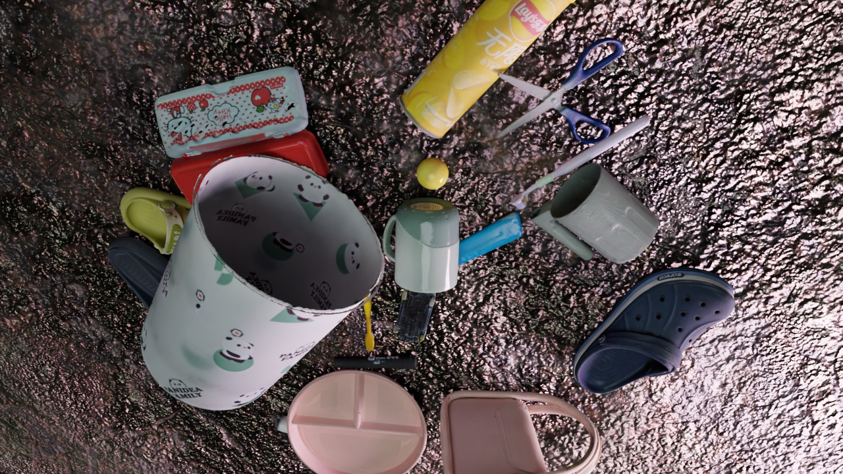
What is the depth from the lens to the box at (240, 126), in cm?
76.6
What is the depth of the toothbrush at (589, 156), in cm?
73.3
